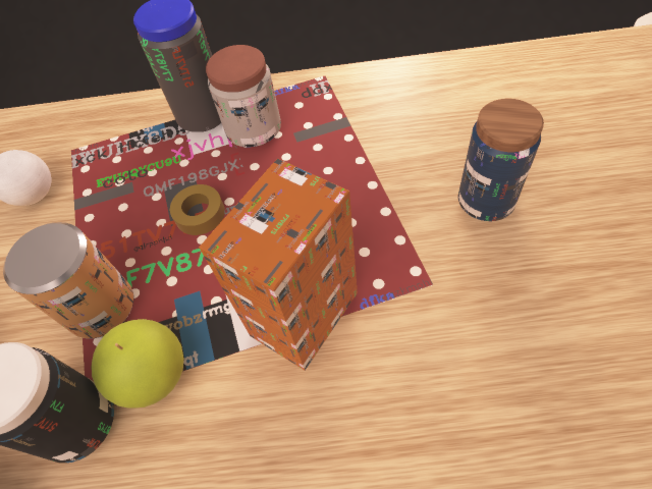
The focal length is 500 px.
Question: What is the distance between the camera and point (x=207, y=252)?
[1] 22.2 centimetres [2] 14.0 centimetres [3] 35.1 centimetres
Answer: 3

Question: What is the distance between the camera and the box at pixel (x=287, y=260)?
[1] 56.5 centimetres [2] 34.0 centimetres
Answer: 2

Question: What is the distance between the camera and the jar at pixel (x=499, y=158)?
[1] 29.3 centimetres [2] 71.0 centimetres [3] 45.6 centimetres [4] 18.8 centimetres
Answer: 3

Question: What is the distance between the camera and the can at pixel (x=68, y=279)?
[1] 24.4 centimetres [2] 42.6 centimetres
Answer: 2

